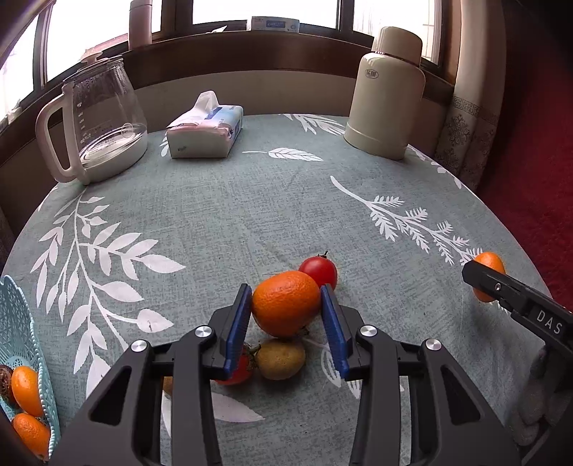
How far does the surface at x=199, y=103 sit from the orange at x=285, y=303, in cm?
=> 37 centimeters
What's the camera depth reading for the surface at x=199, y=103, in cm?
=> 31 centimeters
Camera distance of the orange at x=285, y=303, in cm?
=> 10 centimeters
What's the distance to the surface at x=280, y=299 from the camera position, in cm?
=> 10 centimeters
